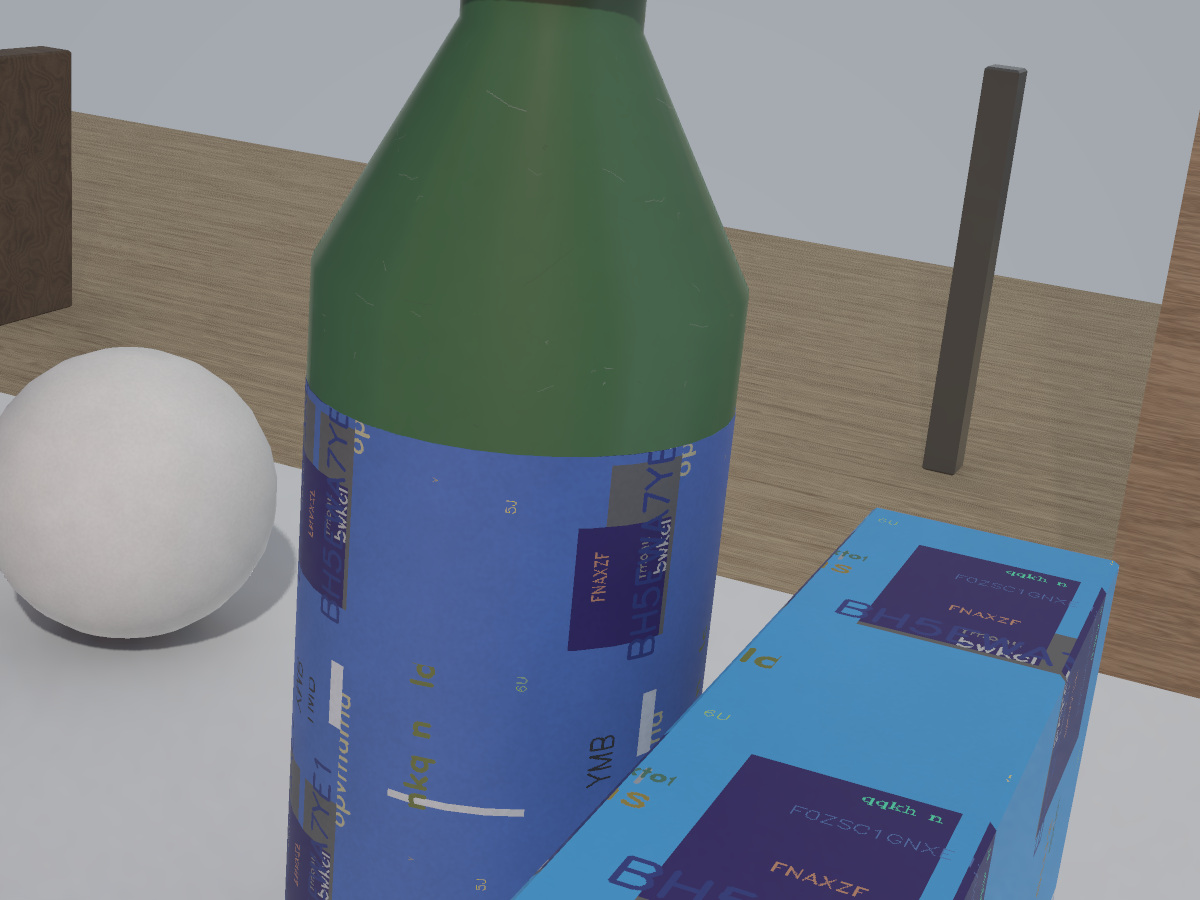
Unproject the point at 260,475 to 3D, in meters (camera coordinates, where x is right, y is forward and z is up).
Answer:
(-0.076, 0.404, -0.006)

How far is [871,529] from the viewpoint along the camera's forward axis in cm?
26.8

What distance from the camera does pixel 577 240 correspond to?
9.28 inches

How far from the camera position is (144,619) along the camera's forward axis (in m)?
0.40

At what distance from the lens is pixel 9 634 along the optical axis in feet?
1.35

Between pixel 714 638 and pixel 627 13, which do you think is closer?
pixel 627 13

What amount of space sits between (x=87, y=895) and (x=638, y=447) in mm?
145

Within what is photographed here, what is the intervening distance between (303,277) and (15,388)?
40.89 inches

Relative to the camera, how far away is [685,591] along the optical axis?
0.851 ft

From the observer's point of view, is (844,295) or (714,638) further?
(844,295)

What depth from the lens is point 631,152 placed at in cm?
24.1

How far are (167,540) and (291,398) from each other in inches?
112.28

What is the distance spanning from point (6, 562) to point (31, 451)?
2.7 cm

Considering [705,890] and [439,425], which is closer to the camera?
[705,890]

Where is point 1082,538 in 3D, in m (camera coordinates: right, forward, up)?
(0.775, 2.878, -0.142)

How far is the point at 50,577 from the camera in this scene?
38.7cm

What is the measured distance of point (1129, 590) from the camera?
2.10 meters
